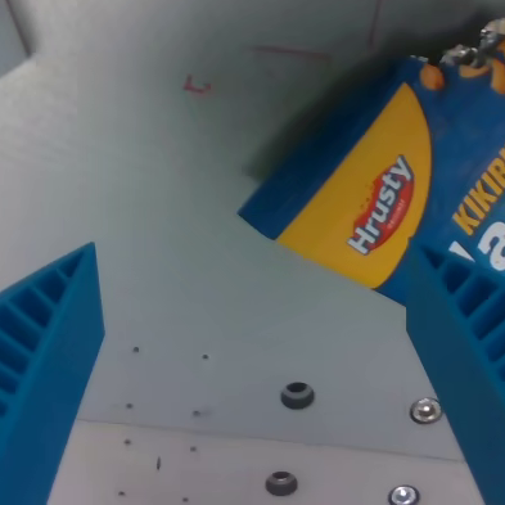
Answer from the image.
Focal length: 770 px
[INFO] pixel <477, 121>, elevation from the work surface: 0.032 m
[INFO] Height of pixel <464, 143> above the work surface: 0.032 m
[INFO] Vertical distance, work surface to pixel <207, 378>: 0.000 m
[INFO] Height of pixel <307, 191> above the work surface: 0.036 m
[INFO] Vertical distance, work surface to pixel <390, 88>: 0.032 m
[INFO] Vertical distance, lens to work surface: 0.339 m
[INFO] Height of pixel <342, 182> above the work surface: 0.035 m
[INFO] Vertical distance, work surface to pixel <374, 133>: 0.033 m
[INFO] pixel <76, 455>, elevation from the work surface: 0.000 m
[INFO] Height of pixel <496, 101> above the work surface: 0.033 m
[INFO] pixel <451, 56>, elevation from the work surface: 0.019 m
